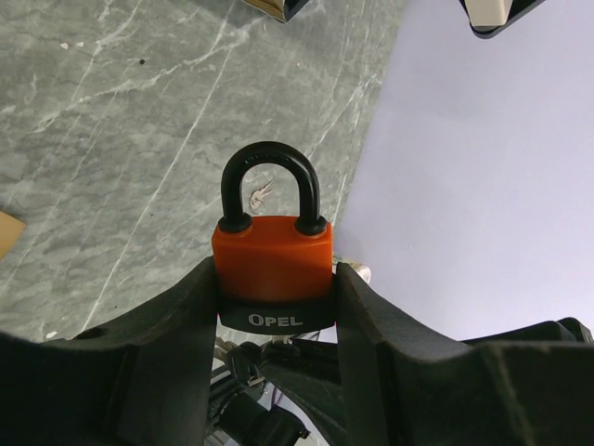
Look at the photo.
Distance between the orange padlock seen at <273, 259> and the black shackle seen at <266, 152> please
[cm] Number only.
Answer:
3.5
What gripper opening do I need for the orange padlock seen at <273, 259> (cm)? Number only.
Answer:
3.9
